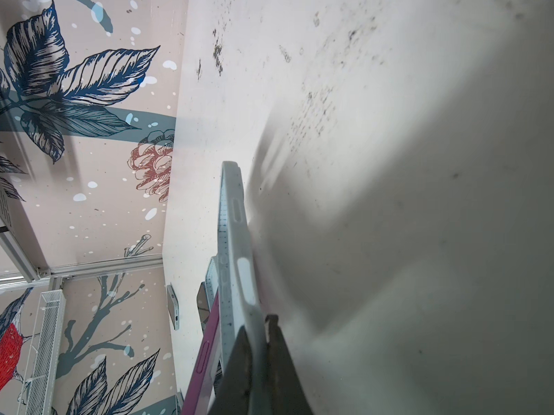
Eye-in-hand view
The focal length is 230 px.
[request] What's the distance from my viewpoint to the surface at column 149, row 282? In inches, please. Number only.
[reply] 36.0
[request] Using depth, how far is the surface at column 149, row 282 from the surface at column 249, row 400? In inches, please. Number only.
[reply] 39.9
[request] what is distance of the surface at column 249, row 400 to the camera
In inches, please. Number only.
[reply] 2.8
[request] Distance of the surface at column 229, row 131 relative to the surface at column 478, row 284? In inches, please. Number only.
[reply] 9.7
[request] Is the camera more than 20 in away from the surface at column 229, row 131? Reply YES or NO.
[reply] NO
[request] If you measured from the camera, how much farther would the surface at column 64, row 81 be than the surface at column 500, row 33? In inches, please. Number only.
[reply] 14.0
[request] From this vantage point, how far off is the surface at column 460, row 107? In inches, please. Number only.
[reply] 3.4
